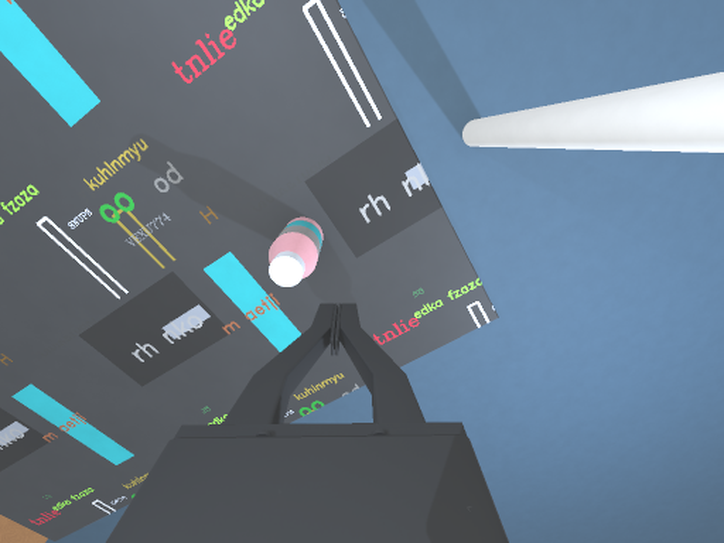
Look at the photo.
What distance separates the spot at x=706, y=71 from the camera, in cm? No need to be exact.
approx. 103 centimeters
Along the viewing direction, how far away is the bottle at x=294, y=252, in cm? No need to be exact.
approx. 27 centimeters
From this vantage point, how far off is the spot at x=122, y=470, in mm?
approx. 520 millimeters
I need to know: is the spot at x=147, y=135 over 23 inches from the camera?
nope
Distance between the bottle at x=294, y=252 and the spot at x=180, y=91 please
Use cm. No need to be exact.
approx. 21 centimeters
